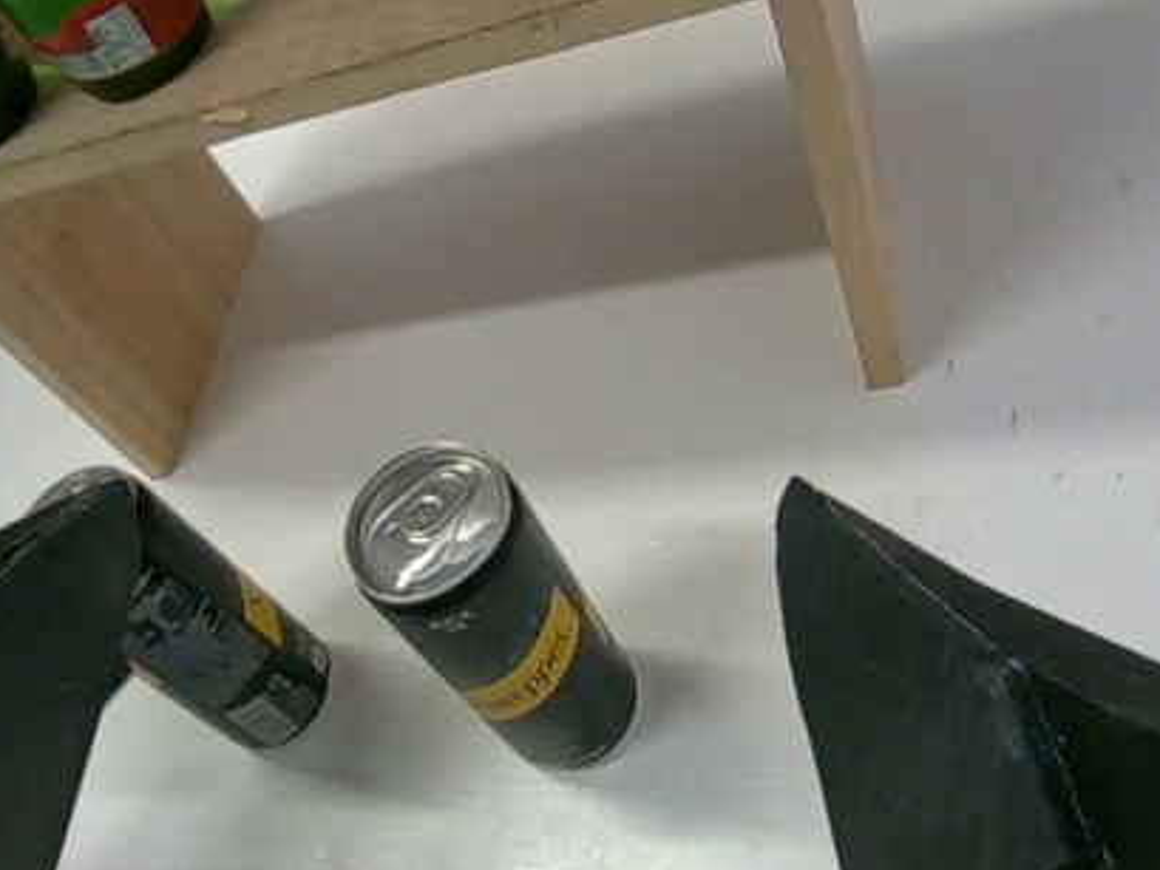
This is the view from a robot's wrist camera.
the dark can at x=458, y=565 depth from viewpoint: 32.0 cm.
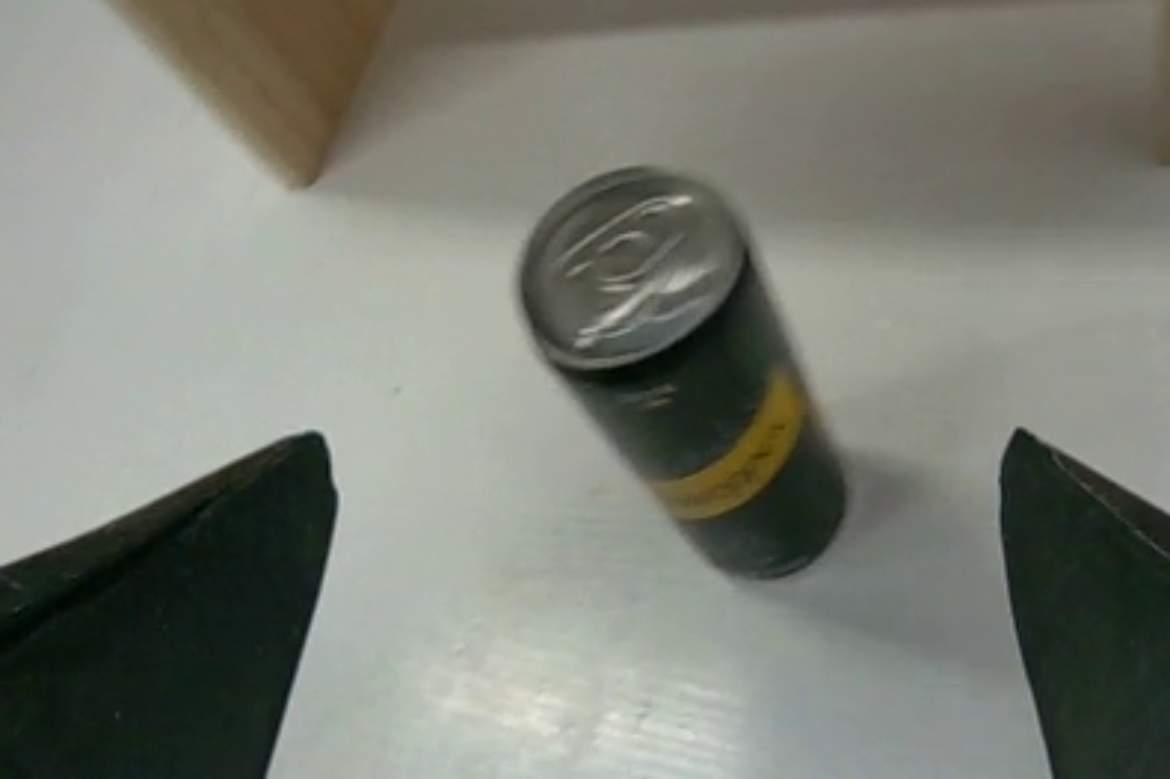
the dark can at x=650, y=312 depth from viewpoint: 25.8 cm.
